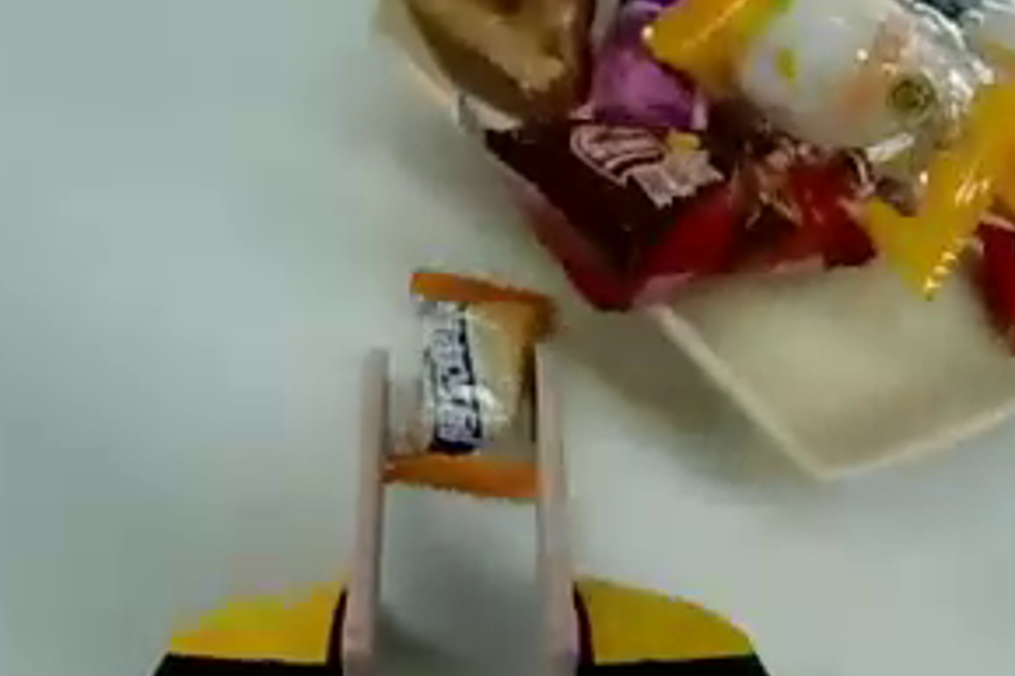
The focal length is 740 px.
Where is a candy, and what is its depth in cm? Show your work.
Location: (463, 436)
Endpoints: (458, 489), (486, 280)
Size in pixels = sqrt((486 - 458)^2 + (489 - 280)^2) = 211 px
Physical size ≈ 3.9 cm
Distance from the camera = focal length * physical size / size in pixels = 740 * 3.9 / 211 = 13.7 cm
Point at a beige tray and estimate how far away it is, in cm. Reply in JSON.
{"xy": [859, 373], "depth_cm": 13.1}
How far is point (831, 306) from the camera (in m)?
0.14
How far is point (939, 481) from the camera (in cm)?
12.6
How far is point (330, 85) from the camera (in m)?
0.17
